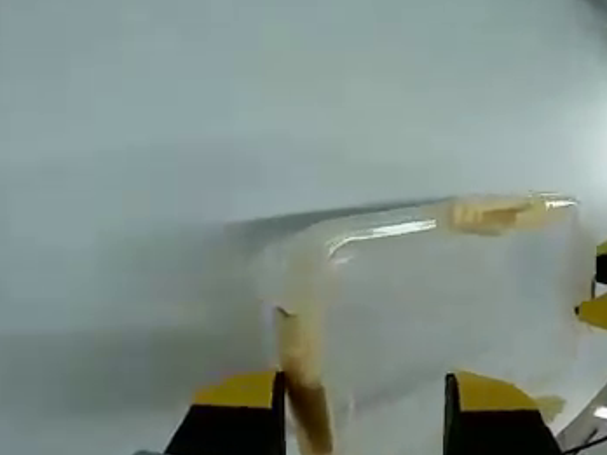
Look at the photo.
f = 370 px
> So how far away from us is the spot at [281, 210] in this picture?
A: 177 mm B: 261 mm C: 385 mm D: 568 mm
A
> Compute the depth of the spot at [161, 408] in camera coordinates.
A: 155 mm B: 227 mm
A
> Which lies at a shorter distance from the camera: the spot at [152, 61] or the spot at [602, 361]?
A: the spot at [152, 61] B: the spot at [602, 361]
A
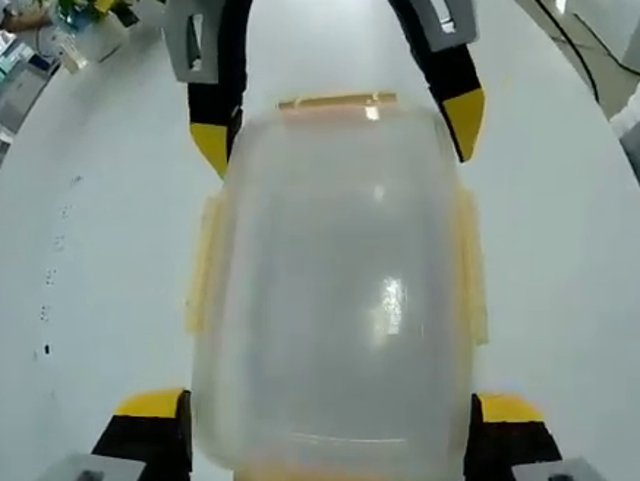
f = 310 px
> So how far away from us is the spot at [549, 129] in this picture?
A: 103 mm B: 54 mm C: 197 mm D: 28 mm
C
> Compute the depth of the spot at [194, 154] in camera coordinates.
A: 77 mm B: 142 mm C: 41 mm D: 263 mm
D
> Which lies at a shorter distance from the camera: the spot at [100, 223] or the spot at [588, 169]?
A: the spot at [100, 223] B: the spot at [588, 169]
B
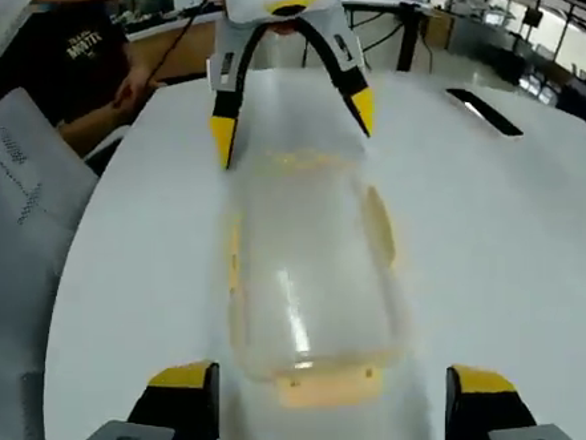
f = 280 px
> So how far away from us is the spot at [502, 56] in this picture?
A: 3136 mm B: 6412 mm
A
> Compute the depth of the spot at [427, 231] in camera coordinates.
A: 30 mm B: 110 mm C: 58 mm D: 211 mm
D
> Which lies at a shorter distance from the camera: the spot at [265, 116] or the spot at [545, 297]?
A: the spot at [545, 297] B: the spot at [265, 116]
A
